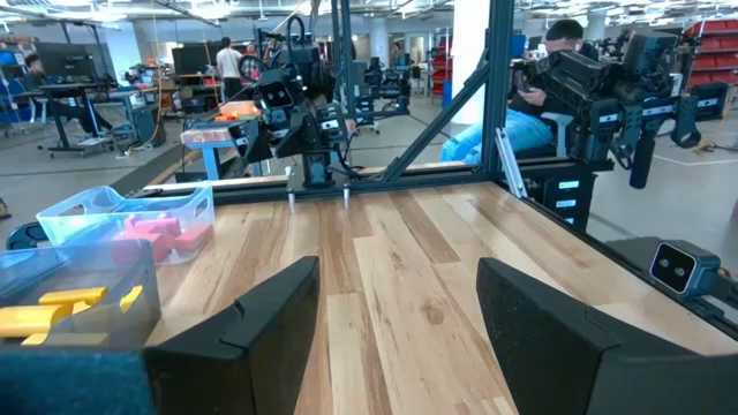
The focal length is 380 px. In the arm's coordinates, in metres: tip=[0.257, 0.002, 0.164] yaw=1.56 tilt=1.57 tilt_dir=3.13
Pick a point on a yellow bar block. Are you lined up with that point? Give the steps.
Yellow bar block: pixel (27, 321)
Where the gripper would land if lowered straight down: below the picture
Gap right in the picture ≈ -0.356 m
Gap up in the picture ≈ 0.204 m
Picture right, in the arm's axes = (cos(yaw), sin(yaw)) = (cos(1.56), sin(1.56)) = (0.011, 1.000)
Picture up, in the arm's axes = (-sin(yaw), cos(yaw)) = (-1.000, 0.011)
Move = gap right * picture right + gap up * picture up = -0.356 * (0.011, 1.000) + 0.204 * (-1.000, 0.011) = (-0.208, -0.354) m
Goal = tip + move = (0.257, 0.002) + (-0.208, -0.354) = (0.049, -0.352) m
Distance to move = sqrt((-0.208)^2 + (-0.354)^2) = 0.411 m
Lined up (within 0.02 m)? 0.411 >= 0.02, so no
